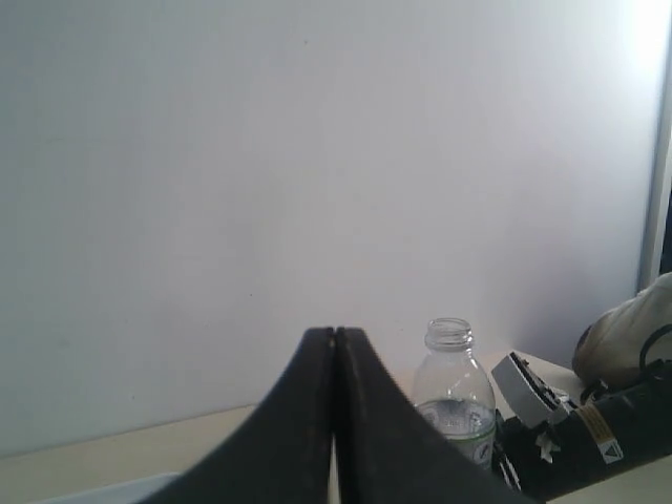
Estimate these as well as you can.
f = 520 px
Question: From this vantage point, how far off is the point at (174,155)? Roughly is fine. Reply in plain English.
Answer: About 62 cm.

Question: Between the point at (81,91) and the point at (110,182), what's the distance? Roughly is fine. Reply in plain English.
Answer: Looks like 10 cm.

Question: Give an estimate of the distance between the point at (174,155) and the point at (604,167). Roughly is fine. Reply in plain English.
Answer: Looks like 90 cm.

Question: Judge whether the point at (604,167) lies more than 60 cm away from the camera. (Y/N)
Answer: Y.

Question: Between the point at (578,139) and the point at (194,329), how far is it? Roughly is fine. Reply in plain English.
Answer: It comes to 82 cm.

Question: If I'm looking through this camera, how far away is the point at (578,139)? Roughly is fine. Reply in plain English.
Answer: Maybe 103 cm.

Question: I want the depth gap: how far behind the point at (81,91) is the point at (550,326)? Roughly is fine. Reply in plain English.
Answer: It's 56 cm farther away.

